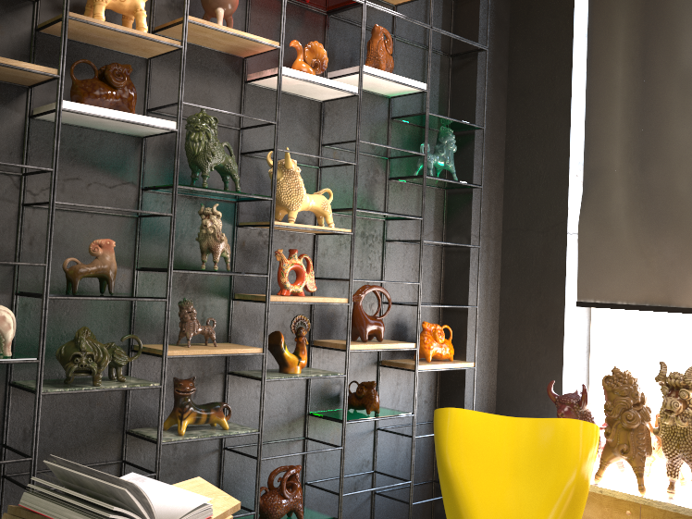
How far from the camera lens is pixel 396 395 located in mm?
4533

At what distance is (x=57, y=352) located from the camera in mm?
3009

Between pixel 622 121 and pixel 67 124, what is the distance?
9.32 feet

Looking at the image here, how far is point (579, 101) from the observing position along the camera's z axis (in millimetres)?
4648

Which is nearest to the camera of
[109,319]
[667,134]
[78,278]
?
[78,278]

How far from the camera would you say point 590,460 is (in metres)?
3.18

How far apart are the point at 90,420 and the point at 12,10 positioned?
1.62m

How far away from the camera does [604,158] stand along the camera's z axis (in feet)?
14.5

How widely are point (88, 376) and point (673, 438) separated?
95.6 inches

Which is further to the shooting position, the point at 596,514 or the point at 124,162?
the point at 596,514

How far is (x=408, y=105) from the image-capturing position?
15.0ft

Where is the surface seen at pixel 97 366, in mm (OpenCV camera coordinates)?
(-919, 396, 3030)

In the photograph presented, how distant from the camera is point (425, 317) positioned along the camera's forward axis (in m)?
4.69

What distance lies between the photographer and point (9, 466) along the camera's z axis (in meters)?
3.06

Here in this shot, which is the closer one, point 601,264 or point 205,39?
point 205,39

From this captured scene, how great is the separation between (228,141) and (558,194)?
1965mm

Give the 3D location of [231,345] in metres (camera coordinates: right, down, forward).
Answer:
(-0.50, 0.38, 3.61)

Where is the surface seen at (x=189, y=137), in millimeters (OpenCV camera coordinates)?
(-656, -511, 3396)

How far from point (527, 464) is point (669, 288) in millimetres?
1460

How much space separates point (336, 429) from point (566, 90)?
2275mm

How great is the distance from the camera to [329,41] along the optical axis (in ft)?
13.6

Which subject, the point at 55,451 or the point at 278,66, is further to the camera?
the point at 278,66

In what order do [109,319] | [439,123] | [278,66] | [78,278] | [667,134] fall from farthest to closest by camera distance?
[439,123], [667,134], [278,66], [109,319], [78,278]
